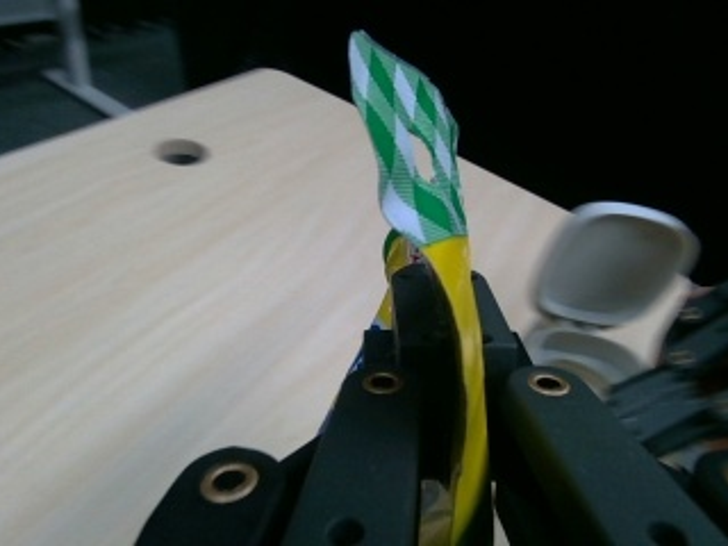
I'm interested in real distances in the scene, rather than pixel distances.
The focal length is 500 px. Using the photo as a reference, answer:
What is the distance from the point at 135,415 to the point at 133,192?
0.23 m

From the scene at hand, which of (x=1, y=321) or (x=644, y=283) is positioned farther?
(x=1, y=321)

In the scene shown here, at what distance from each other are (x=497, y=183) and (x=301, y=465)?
22.66 inches

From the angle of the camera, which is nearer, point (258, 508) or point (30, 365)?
point (258, 508)

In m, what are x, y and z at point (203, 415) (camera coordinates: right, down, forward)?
(-0.100, 0.089, 0.313)

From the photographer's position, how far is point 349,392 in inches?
2.87

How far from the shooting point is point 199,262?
15.98 inches

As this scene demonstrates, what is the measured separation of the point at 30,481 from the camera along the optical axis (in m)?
0.27

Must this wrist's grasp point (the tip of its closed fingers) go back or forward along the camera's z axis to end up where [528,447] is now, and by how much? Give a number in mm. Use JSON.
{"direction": "back", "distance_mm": 49}

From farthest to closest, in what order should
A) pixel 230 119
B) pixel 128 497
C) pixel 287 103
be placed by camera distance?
pixel 287 103 > pixel 230 119 > pixel 128 497

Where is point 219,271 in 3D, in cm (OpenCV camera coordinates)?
(-11.5, -0.1, 40.2)

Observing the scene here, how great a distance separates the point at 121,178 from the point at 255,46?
1.23m

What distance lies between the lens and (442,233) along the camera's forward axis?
0.249 feet

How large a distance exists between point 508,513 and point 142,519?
0.845ft

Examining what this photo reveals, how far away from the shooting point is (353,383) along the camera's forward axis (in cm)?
7.5

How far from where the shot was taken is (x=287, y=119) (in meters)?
0.60

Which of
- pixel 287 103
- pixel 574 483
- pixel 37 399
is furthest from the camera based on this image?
pixel 287 103

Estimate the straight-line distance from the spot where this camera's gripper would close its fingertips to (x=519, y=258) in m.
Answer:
0.41

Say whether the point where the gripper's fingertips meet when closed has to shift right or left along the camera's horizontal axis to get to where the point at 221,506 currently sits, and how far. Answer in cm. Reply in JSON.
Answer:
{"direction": "left", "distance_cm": 3.2}

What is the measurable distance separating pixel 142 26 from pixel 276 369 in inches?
100.86

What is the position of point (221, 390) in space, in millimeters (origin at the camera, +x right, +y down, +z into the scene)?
(-93, 77, 329)

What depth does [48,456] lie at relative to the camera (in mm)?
279

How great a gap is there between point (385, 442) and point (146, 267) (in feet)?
1.22

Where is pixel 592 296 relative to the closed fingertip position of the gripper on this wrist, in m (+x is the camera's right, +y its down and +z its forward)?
(0.120, 0.007, 0.173)

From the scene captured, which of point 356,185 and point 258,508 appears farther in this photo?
point 356,185

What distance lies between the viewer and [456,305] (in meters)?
0.07

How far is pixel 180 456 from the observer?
29.3 cm
